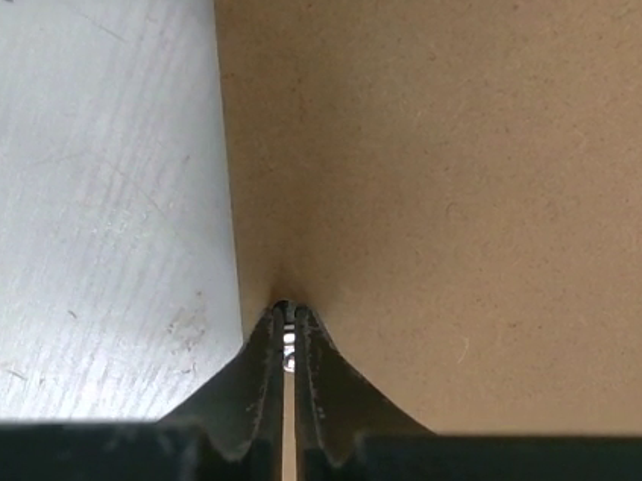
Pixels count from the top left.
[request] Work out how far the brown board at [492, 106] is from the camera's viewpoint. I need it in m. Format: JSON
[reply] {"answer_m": 0.142}
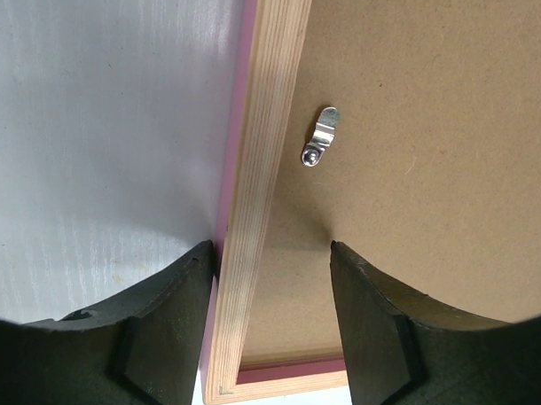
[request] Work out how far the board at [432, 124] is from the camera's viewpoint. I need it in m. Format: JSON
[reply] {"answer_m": 0.137}
